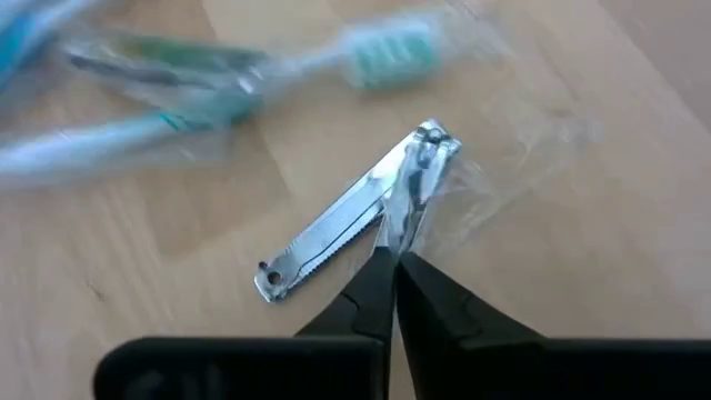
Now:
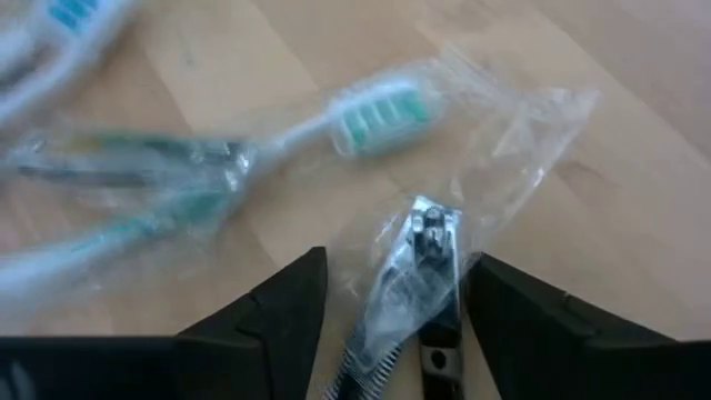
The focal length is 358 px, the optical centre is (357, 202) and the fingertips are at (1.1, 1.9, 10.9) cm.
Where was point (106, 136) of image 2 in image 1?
[146, 40]
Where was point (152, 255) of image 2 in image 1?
[175, 144]
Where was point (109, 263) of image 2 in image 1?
[137, 147]
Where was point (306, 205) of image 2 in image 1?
[313, 125]
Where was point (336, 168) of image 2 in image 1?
[343, 97]
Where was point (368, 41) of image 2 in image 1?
out of view
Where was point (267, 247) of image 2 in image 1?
[275, 156]
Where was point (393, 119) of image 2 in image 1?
[402, 56]
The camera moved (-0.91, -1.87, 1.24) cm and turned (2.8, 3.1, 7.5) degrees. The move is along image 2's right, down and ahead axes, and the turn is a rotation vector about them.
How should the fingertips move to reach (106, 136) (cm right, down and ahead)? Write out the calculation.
In image 1: (146, 40)
Lens distortion: small
Corrected for the turn = (146, 40) rotated by (-2.8, -3.1, -7.5) degrees = (105, 86)
Disparity in y = 86 − 136 = -50 px
Pixels from centre = 86 − 202 = -116 px
Depth = (focal length × move down − pixels from centre × move ahead) / disparity = (358 × (-1.87) − (-116) × 1.24) / (-50) = (-669.46 − (-143.84)) / (-50) = -525.62 / (-50) = 10.5 cm
Right of the camera ≈ -7.5 cm
Down from the camera ≈ -2.0 cm
From the fingertips = (right, down, depth) − fingertips = (-7.5, -2.0, 10.5) − (1.1, 1.9, 10.9) = (-8.6, -3.9, -0.4) cm
Would the fingertips close on that exact spot? no
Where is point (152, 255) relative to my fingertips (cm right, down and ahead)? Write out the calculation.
In image 1: (175, 144)
Lens distortion: small
Corrected for the turn = (175, 144) rotated by (-2.8, -3.1, -7.5) degrees = (146, 186)
Disparity in y = 186 − 255 = -69 px
Pixels from centre = 186 − 202 = -16 px
Depth = (focal length × move down − pixels from centre × move ahead) / disparity = (358 × (-1.87) − (-16) × 1.24) / (-69) = (-669.46 − (-19.84)) / (-69) = -649.62 / (-69) = 9.4 cm
Right of the camera = (x − centre x) × depth / focal length = (152 − 357) × 9.4 / 358 = -5.4 cm
Down from the camera = (y − centre y) × depth / focal length = (255 − 202) × 9.4 / 358 = 1.4 cm
From the fingertips = (right, down, depth) − fingertips = (-5.4, 1.4, 9.4) − (1.1, 1.9, 10.9) = (-6.5, -0.5, -1.5) cm
Would the fingertips close on that exact spot? no
